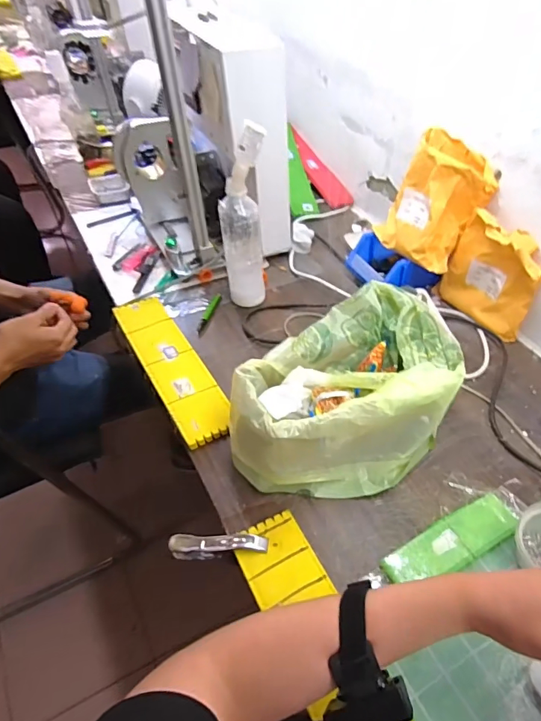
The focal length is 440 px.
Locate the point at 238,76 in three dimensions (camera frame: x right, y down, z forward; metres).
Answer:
(-0.037, -0.410, 0.742)

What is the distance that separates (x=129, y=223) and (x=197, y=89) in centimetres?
33.0

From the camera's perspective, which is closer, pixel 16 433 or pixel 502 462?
pixel 502 462

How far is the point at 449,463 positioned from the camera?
0.576 metres

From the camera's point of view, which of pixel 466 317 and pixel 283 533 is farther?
pixel 466 317

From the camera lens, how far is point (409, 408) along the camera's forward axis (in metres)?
0.538

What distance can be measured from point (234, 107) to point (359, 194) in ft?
1.361

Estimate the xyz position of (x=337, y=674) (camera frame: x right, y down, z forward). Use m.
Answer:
(0.052, 0.242, 0.303)

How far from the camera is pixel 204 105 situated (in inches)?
33.58

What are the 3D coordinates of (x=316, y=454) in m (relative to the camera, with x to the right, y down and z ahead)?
(0.061, 0.120, 0.538)

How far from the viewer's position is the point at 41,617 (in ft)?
3.473

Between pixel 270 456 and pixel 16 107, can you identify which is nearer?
pixel 270 456

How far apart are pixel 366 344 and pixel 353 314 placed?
54 mm

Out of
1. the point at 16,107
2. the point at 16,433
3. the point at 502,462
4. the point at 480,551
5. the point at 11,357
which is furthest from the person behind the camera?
the point at 16,107

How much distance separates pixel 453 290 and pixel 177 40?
2.029 ft

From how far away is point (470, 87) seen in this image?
2.421 feet

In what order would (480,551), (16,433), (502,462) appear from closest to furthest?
(480,551) < (502,462) < (16,433)

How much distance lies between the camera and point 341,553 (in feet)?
1.619

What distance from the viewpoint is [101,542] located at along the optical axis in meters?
1.212

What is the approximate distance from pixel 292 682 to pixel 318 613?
0.052 metres

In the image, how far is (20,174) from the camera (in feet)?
6.385

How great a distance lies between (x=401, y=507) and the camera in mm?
529

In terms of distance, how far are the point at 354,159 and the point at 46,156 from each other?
0.873 metres
